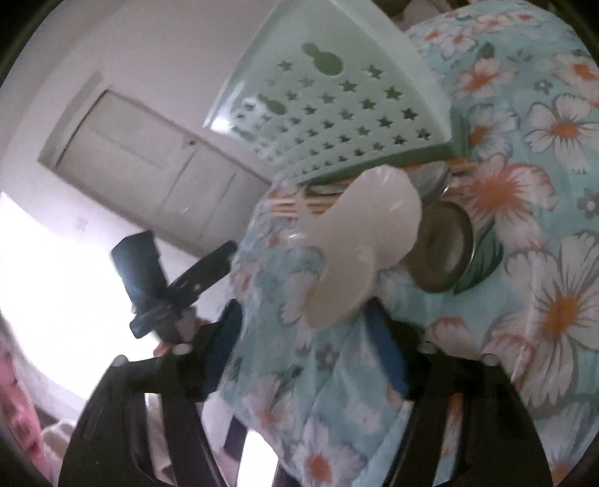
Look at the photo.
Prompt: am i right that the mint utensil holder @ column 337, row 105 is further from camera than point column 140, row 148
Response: No.

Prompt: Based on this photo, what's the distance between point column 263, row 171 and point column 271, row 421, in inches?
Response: My estimate is 74.8 in.

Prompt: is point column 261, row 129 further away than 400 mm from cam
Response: No.

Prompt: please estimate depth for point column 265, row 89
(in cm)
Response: Somewhere near 12.7 cm.

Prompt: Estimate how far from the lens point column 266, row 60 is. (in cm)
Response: Somewhere near 10.1 cm.

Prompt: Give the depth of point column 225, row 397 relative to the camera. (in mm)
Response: Looks like 179 mm.

